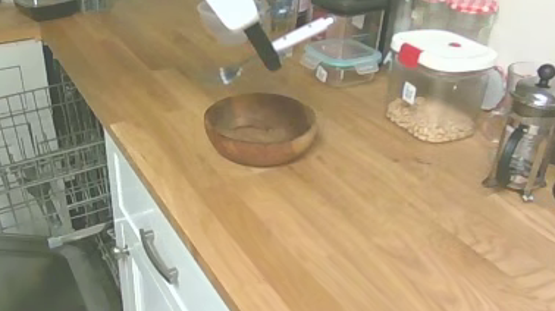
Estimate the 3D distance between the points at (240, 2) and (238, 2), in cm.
0.2
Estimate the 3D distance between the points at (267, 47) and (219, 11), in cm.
13.6
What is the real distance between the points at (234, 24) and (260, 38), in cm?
10.7
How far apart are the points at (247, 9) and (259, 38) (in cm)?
11.1
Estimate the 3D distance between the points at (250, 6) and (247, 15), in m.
0.010
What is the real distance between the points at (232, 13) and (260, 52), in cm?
12.9
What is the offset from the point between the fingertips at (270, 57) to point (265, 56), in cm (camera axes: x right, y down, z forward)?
-0.9, 0.0, -1.2
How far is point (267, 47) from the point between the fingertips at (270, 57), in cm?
2.3
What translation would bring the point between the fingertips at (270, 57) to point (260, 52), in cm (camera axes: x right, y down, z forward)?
-1.5, -0.5, -1.8
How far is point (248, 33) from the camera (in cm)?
71.3
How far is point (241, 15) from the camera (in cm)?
61.5
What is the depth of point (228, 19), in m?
0.616
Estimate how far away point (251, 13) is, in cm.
61.7
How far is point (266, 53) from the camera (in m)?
0.737
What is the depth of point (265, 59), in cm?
74.2
